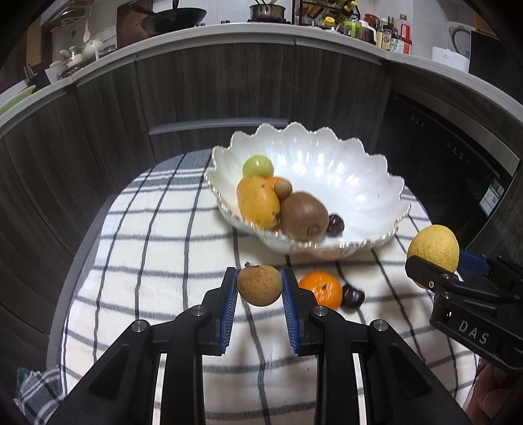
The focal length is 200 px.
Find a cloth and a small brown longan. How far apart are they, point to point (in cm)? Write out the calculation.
Cloth: pixel (147, 248), depth ~ 23.6 cm
Small brown longan: pixel (259, 285), depth ~ 10.7 cm
Offset in the image plane ~ 14.9 cm
Depth offset = 23.6 - 10.7 = 12.9 cm
Straight-line distance = sqrt(offset in the image plane**2 + depth offset**2) = sqrt(14.9**2 + 12.9**2) = 19.7 cm
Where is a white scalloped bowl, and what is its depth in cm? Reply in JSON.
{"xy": [359, 170], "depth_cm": 31.4}
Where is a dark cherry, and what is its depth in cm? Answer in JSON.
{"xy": [353, 296], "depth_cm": 17.9}
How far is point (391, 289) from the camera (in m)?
0.201
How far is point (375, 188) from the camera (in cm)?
28.8
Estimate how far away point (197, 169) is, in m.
0.363
